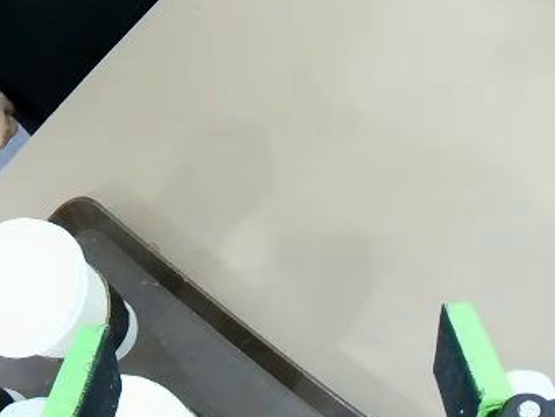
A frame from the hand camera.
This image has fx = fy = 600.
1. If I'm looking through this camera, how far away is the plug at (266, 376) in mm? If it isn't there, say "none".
none
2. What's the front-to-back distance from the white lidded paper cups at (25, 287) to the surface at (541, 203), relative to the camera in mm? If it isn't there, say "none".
Depth difference is 154 millimetres.
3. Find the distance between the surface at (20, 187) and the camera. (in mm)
I'd say 558 millimetres.
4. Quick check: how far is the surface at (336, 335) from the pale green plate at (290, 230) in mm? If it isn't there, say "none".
none
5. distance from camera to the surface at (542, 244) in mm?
Somewhere near 488 millimetres.
